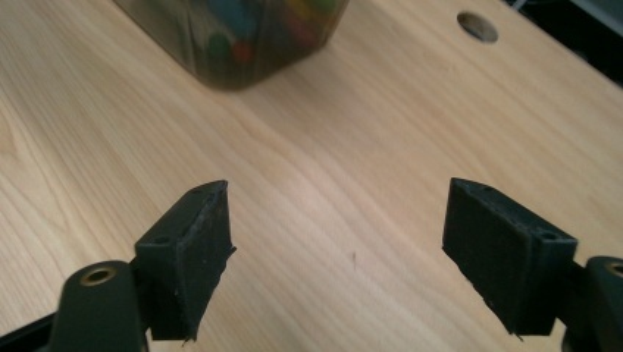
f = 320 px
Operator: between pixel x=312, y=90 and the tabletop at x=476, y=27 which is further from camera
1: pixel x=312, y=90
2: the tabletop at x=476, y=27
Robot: 2
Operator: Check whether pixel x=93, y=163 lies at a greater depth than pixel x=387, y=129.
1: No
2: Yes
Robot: 1
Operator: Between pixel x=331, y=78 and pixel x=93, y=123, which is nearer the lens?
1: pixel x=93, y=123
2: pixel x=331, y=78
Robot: 1
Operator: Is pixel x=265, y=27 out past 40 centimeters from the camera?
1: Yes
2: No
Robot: 2
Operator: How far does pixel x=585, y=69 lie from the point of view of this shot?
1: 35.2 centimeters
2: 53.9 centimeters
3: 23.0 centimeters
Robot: 1
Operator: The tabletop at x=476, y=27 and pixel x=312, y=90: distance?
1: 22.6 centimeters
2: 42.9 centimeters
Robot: 1
